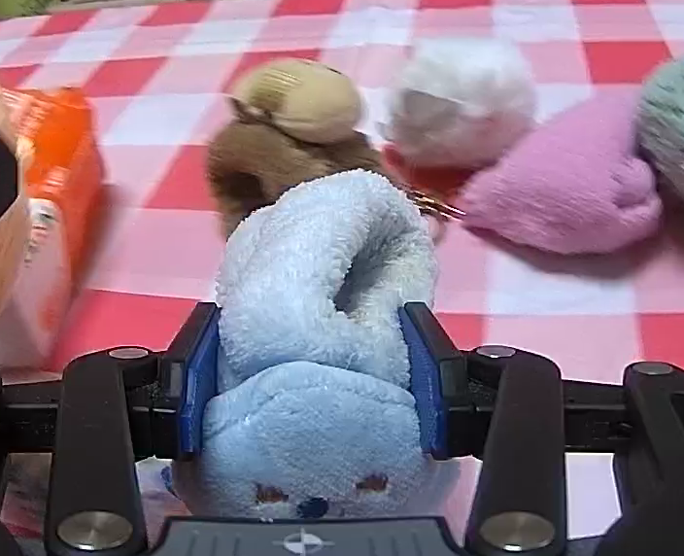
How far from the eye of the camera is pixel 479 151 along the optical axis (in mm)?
273

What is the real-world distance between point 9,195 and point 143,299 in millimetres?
150

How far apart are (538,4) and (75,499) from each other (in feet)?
1.378

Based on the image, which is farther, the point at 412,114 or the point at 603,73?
the point at 603,73

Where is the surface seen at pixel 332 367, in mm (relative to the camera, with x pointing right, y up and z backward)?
(-1, -14, -111)

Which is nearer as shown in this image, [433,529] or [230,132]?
[433,529]

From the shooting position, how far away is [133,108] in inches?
14.92

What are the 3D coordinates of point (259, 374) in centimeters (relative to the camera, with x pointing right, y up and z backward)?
(-1.2, -1.5, -11.0)

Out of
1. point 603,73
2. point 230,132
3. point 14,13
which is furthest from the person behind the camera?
point 14,13

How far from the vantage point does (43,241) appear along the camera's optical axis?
23.4 cm

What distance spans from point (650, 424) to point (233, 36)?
0.409 meters

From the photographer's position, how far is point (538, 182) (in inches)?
9.15

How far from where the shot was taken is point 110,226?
30.1 cm

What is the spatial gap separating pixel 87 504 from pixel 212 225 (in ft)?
0.772

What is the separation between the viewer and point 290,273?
12.1 cm

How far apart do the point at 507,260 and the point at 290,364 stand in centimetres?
15.6

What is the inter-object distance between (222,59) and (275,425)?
13.68 inches

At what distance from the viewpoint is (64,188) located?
252mm

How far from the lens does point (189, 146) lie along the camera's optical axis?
0.342 m

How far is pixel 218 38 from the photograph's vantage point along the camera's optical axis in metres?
0.434

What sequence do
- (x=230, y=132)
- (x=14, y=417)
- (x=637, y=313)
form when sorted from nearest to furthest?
(x=14, y=417) < (x=637, y=313) < (x=230, y=132)

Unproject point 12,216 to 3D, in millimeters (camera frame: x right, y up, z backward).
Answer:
(-60, 9, -122)

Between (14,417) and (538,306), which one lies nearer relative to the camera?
(14,417)
